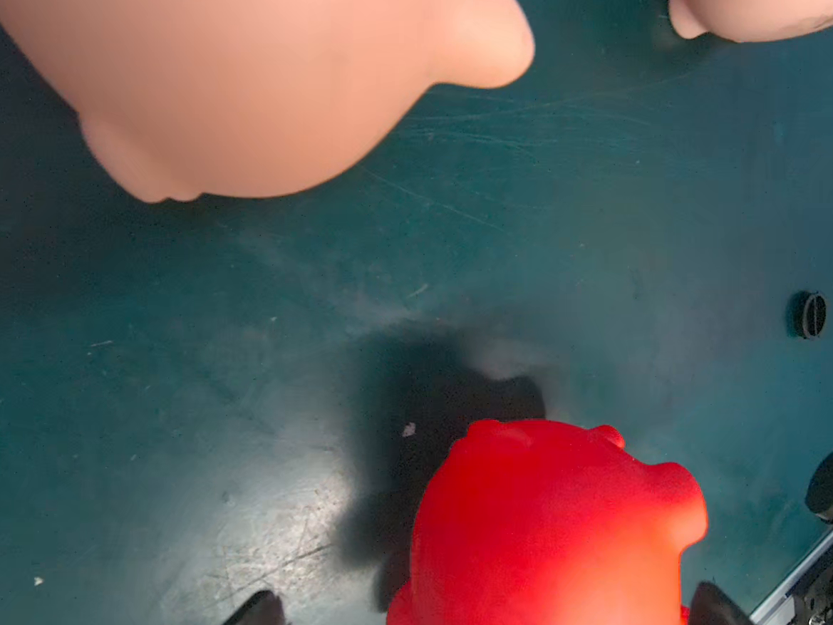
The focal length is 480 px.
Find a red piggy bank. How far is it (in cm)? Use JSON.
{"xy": [540, 613], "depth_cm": 14.3}
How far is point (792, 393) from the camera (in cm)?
36.5
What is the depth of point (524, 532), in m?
0.151
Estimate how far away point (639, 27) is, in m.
0.251
